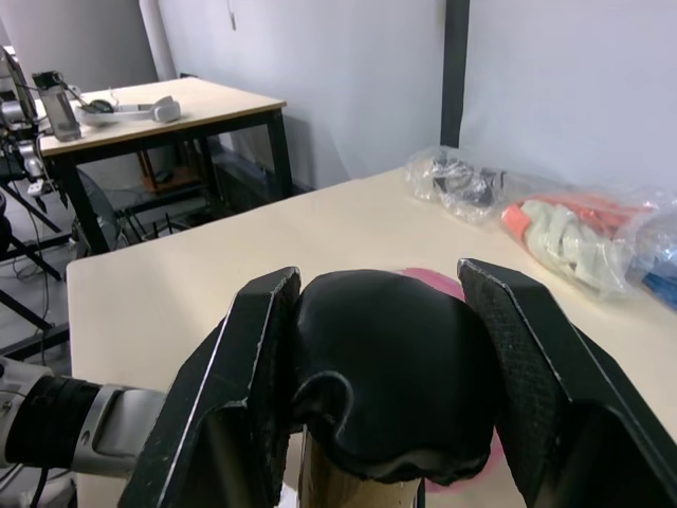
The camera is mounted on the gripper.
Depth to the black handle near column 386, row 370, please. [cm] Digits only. 6.5
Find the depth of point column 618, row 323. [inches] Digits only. 19.3
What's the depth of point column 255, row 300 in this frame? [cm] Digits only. 7.3
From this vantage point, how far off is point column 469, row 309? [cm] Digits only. 8.2
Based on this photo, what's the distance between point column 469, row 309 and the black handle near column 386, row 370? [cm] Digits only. 2.6
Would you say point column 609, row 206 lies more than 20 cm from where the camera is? Yes
